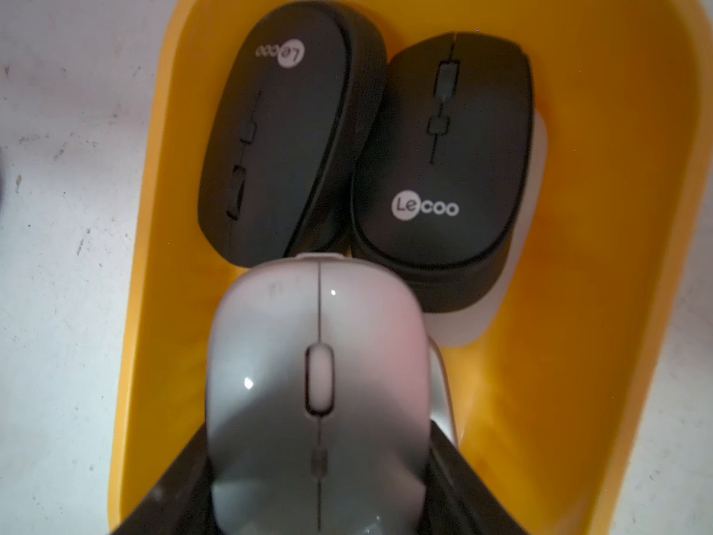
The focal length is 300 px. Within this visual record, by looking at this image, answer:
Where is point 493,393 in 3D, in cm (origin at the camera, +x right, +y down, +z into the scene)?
(6.5, 5.6, 15.2)

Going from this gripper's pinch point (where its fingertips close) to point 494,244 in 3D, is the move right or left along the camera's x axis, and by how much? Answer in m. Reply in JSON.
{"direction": "right", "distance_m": 0.055}

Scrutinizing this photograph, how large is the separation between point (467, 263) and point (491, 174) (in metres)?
0.03

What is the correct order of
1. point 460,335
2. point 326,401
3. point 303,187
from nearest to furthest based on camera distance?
1. point 326,401
2. point 303,187
3. point 460,335

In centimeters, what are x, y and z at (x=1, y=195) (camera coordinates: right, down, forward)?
(-22.3, -4.2, 16.5)

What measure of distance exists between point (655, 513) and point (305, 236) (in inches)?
8.51

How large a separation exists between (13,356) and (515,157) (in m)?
0.30

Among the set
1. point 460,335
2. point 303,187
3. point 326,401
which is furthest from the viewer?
point 460,335

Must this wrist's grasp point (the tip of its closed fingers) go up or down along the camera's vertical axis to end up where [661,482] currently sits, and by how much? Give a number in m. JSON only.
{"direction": "down", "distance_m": 0.048}

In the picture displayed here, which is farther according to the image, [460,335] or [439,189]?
[460,335]

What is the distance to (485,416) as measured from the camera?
15.4cm

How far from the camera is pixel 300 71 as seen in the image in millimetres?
100

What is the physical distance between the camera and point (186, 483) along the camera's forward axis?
64 mm

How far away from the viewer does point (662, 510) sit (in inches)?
6.52

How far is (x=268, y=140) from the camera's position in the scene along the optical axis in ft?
0.33

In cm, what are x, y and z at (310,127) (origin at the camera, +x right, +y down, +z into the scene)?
(-1.6, -4.3, 9.8)

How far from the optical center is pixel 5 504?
7.08 inches

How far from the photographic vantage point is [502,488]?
13.8 cm

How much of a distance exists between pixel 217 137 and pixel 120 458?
11.9 centimetres

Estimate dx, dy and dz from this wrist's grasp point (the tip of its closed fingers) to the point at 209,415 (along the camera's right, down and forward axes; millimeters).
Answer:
(-31, -13, -16)

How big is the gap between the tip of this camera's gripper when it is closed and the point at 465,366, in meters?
0.09

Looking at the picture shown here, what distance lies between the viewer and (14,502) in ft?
0.59

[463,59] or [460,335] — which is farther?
[460,335]

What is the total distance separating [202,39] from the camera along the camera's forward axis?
10.1 centimetres

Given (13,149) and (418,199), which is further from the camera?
(13,149)

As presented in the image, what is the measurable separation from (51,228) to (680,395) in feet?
1.16

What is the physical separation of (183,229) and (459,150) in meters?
0.11
